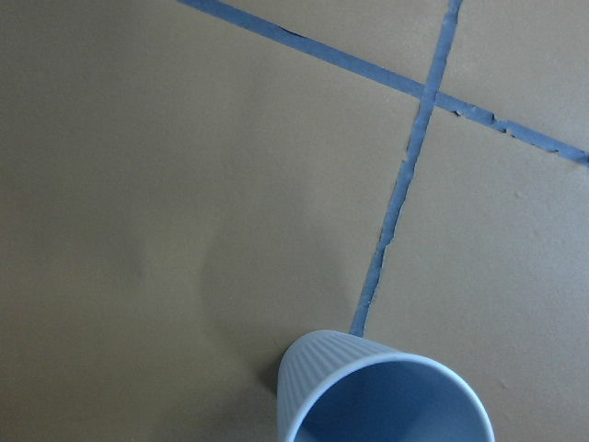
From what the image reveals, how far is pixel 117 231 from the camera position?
0.241m

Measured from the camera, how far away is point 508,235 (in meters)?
0.284

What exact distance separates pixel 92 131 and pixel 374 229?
175mm

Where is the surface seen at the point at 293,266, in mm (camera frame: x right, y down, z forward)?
(-1, 26, 258)

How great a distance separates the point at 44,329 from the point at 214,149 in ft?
0.447

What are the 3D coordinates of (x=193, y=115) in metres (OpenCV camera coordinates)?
(-0.059, -0.063, 0.251)

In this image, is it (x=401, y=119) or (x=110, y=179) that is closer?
(x=110, y=179)

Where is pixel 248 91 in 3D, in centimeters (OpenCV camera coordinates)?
(-2.8, -7.9, 25.6)

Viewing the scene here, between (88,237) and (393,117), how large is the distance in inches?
7.70

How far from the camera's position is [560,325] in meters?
0.289

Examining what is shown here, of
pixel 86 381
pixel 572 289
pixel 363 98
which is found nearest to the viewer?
pixel 86 381

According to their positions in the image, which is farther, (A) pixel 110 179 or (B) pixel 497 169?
(B) pixel 497 169

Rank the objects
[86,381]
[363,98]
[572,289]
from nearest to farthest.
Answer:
1. [86,381]
2. [363,98]
3. [572,289]

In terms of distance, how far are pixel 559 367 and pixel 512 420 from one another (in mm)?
49

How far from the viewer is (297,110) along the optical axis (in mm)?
261

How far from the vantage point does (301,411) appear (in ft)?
0.491

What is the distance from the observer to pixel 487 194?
11.11 inches

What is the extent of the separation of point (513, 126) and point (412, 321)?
147 millimetres

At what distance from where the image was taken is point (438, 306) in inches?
10.78

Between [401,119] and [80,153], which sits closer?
[80,153]

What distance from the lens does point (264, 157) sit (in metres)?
0.257

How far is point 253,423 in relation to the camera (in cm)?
25.1

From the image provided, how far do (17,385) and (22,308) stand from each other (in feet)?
0.136
